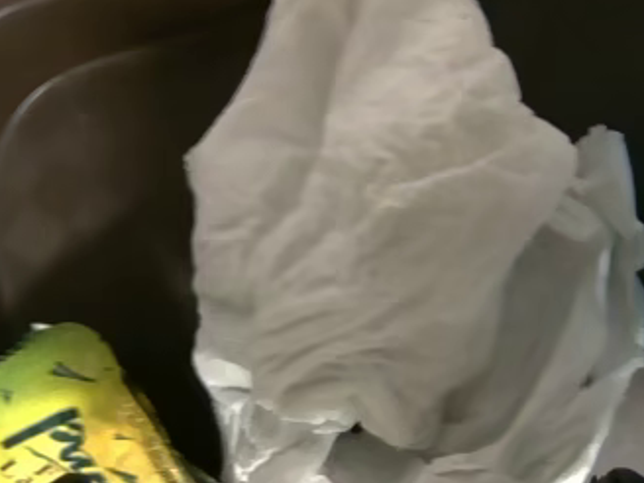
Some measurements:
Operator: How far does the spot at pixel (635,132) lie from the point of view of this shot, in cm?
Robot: I'd say 13.2 cm.
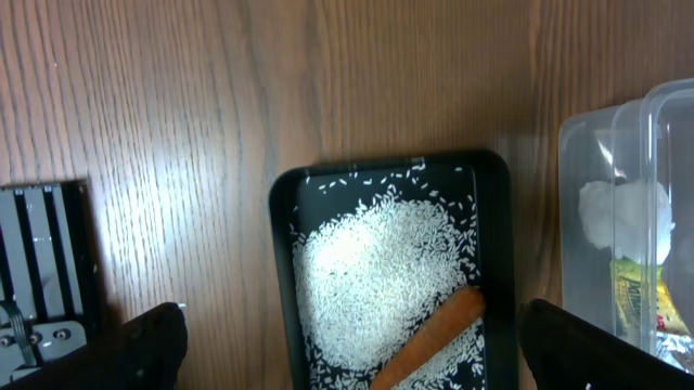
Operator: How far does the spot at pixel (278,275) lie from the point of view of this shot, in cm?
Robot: I'd say 30.0 cm.
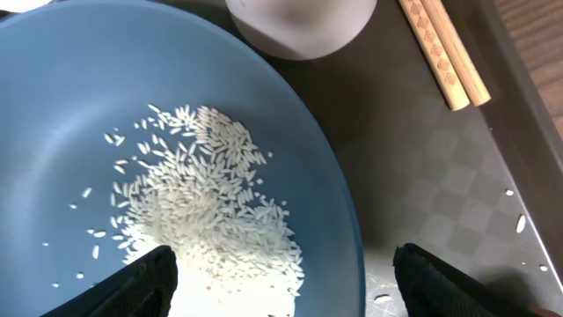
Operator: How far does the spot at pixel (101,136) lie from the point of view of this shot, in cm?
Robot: I'd say 15.0 cm.
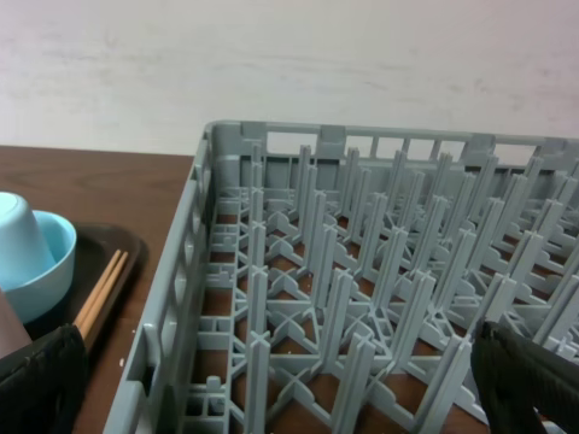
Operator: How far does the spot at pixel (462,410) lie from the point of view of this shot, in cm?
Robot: I'd say 26.5 cm.
